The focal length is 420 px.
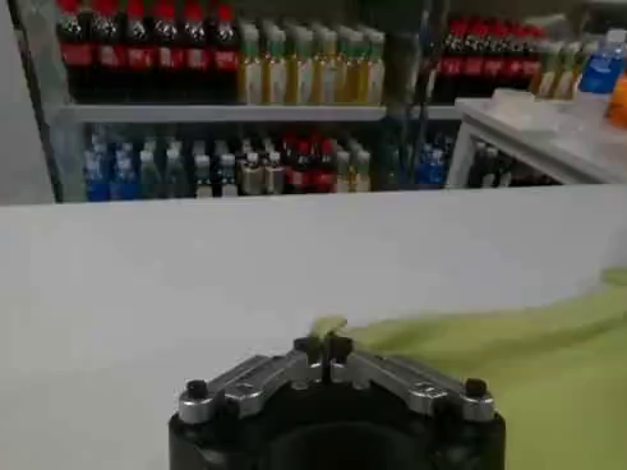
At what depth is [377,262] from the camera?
428 millimetres

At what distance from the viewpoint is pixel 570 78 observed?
144.4cm

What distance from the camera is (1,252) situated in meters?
0.386

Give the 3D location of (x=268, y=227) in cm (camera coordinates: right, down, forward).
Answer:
(-5.0, -0.8, 46.9)

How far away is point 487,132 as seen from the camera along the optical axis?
1.097m

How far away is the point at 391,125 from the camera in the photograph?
128.6 cm

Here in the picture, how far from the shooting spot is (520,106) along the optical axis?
1063 millimetres

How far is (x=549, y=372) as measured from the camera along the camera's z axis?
0.305 meters

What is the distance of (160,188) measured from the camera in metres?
1.185

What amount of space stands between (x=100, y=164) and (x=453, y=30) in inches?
43.72

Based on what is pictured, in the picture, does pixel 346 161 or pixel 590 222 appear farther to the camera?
pixel 346 161

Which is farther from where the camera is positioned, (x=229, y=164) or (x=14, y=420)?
(x=229, y=164)

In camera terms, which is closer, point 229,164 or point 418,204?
point 418,204

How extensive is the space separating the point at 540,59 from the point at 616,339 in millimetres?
1340

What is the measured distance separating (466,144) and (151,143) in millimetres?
906

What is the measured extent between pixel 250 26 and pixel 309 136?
0.369 meters

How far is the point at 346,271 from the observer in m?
0.409

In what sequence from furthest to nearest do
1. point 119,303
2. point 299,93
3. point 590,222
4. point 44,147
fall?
point 299,93 → point 44,147 → point 590,222 → point 119,303

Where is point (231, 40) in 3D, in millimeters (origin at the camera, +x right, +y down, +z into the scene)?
(-216, -512, 1104)

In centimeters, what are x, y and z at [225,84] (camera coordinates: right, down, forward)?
(-24.5, -41.5, 116.1)

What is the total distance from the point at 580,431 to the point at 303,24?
1270 mm

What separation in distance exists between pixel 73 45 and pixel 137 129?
341 millimetres

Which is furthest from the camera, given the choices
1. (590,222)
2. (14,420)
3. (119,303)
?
(590,222)
